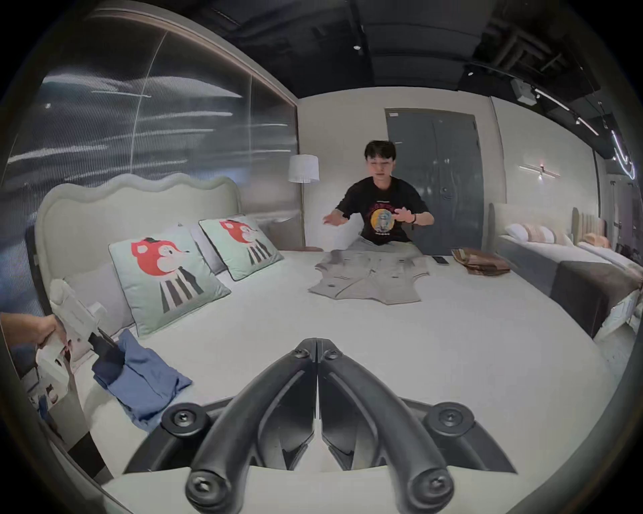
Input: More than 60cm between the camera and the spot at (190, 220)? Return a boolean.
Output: True
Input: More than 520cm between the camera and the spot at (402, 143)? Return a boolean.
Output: False
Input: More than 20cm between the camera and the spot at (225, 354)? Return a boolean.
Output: True
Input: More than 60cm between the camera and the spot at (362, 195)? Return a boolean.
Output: True
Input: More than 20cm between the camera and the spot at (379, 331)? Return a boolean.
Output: True
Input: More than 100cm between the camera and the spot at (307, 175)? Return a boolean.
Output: True
